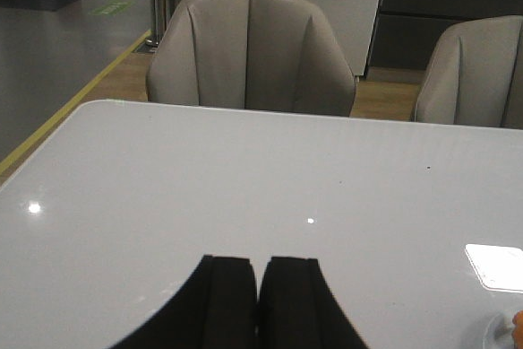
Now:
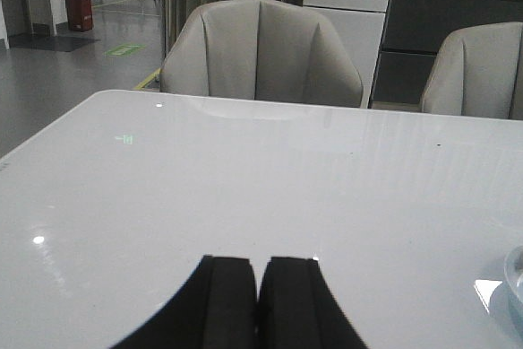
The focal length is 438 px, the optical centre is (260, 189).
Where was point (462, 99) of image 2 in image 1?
[456, 100]
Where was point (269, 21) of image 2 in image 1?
[259, 13]
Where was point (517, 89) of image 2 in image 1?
[513, 88]
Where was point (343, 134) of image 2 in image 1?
[333, 154]
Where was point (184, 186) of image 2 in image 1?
[170, 233]
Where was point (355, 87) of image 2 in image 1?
[347, 85]
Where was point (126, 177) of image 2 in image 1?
[112, 223]
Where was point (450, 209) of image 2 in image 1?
[435, 257]
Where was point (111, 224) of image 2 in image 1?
[96, 290]
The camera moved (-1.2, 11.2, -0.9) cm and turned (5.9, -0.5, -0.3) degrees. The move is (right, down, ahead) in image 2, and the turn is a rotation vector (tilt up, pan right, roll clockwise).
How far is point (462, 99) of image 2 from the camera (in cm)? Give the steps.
Match in image 1: (456, 100)
Lens distortion: small
With the camera's turn undone = (456, 100) rotated by (-5.9, 0.5, 0.3) degrees = (458, 147)
Disparity in y = 147 - 99 = 48 px
Pixels from centre = 147 - 189 = -42 px
Depth = (focal length * move down - pixels from centre * move ahead) / disparity = (438 * 11.2 - (-42) * (-0.9)) / 48 = (4905.6 - 37.8) / 48 = 4867.8 / 48 = 101.4 cm
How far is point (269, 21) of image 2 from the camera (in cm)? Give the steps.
Match in image 1: (259, 13)
Lens distortion: small
With the camera's turn undone = (259, 13) rotated by (-5.9, 0.5, 0.3) degrees = (264, 63)
Disparity in y = 63 - 21 = 42 px
Pixels from centre = 63 - 189 = -126 px
Depth = (focal length * move down - pixels from centre * move ahead) / disparity = (438 * 11.2 - (-126) * (-0.9)) / 42 = (4905.6 - 113.4) / 42 = 4792.2 / 42 = 114.1 cm
